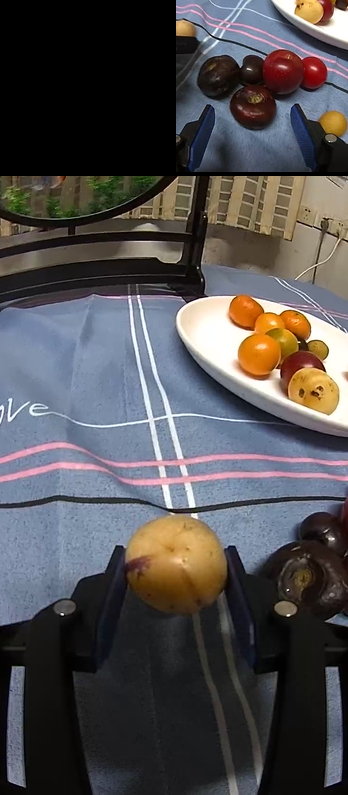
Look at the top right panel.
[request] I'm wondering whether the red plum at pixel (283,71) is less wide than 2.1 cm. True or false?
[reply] False
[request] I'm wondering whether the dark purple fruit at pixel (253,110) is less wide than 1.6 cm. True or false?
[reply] False
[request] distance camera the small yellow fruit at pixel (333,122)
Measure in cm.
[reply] 11.4 cm from the camera.
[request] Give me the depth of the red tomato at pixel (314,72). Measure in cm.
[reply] Depth: 14.3 cm.
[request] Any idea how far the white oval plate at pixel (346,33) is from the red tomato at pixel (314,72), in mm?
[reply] It comes to 123 mm.
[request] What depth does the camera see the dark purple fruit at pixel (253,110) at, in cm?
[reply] The depth is 12.5 cm.
